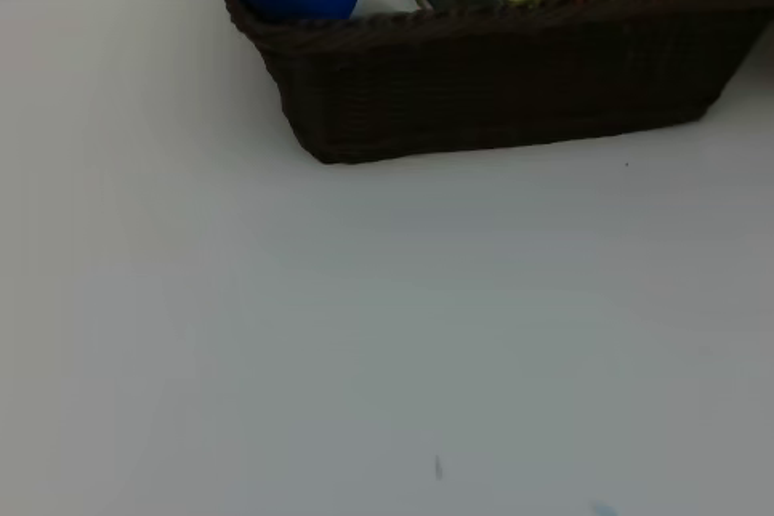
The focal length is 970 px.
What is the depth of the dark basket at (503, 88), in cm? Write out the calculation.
Actual size ≈ 25.4 cm
Edge pixels: (265, 65), (741, 65)
Size in pixels = 741 − 265 = 476 px
Depth = focal length × actual size / size in pixels = 970 × 25.4 / 476 = 51.8 cm
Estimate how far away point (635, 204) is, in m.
0.530
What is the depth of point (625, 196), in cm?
53.4
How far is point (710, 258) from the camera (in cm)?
50.9
